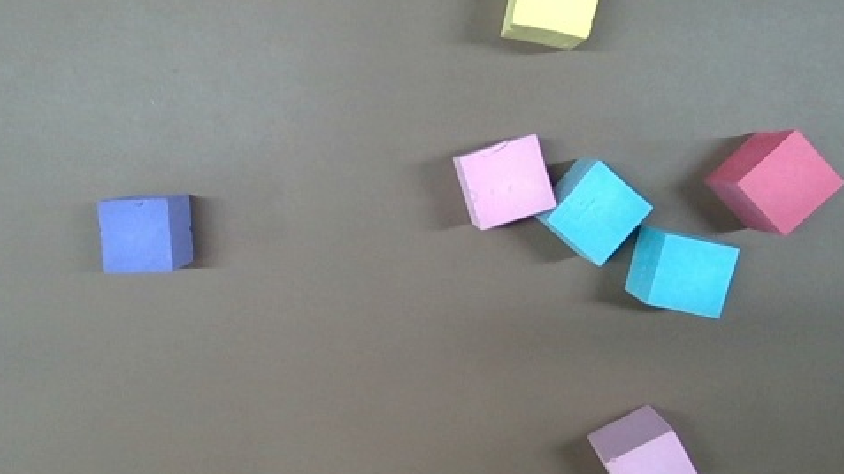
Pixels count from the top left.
Q: Estimate the distance that separates the light blue cube at (680, 273) and the pink cube at (774, 181).
[a] 2.3 cm [b] 9.8 cm [c] 4.8 cm
A: b
Q: width of the blue block at (602, 211)?
[a] 6.7 cm [b] 12.1 cm [c] 3.7 cm [d] 2.0 cm
A: a
Q: Determine the physical width of the light blue cube at (680, 273).
[a] 15.5 cm [b] 30.8 cm [c] 61.1 cm [d] 7.8 cm
A: d
